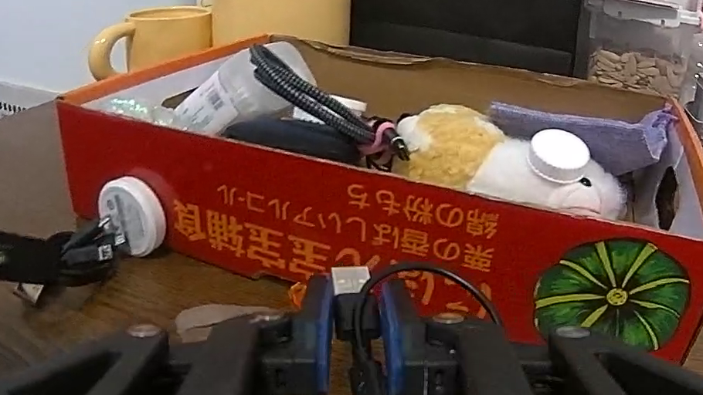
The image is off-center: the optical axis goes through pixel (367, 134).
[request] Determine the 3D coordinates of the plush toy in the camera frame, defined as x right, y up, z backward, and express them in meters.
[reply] (0.058, 0.000, -0.269)
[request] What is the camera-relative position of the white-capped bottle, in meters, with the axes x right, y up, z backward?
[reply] (0.093, 0.000, -0.252)
